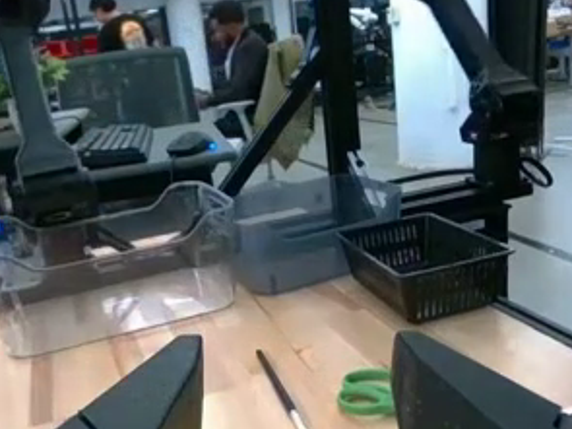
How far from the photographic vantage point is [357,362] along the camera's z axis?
1.632ft

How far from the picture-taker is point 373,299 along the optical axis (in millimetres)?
614

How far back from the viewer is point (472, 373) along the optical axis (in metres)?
0.088

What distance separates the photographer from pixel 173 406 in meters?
0.078

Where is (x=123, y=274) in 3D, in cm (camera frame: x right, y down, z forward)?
(-15.5, 5.7, 58.7)

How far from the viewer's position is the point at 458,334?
0.523 meters

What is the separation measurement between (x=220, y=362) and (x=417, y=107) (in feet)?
12.203

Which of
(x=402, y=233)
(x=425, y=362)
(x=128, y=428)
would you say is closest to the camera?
(x=128, y=428)

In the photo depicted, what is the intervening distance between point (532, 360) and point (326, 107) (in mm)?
420

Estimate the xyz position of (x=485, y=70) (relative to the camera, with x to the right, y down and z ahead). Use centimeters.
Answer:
(26.8, -19.3, 88.1)

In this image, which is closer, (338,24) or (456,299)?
(456,299)

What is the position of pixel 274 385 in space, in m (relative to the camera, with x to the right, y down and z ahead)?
(-0.009, 0.130, 0.472)

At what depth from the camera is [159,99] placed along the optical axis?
5.243 ft

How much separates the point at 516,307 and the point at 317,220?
32.5 centimetres

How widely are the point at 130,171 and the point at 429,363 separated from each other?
1110mm

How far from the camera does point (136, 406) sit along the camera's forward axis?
75 millimetres

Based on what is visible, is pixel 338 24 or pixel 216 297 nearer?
pixel 216 297

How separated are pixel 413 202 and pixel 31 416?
58.1 cm

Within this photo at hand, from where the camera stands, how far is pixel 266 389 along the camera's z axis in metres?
0.470

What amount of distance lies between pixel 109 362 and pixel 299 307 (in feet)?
0.615

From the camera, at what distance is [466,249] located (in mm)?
625

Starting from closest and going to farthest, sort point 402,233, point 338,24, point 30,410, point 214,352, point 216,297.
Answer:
point 30,410
point 214,352
point 216,297
point 402,233
point 338,24

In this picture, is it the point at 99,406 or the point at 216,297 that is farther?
the point at 216,297
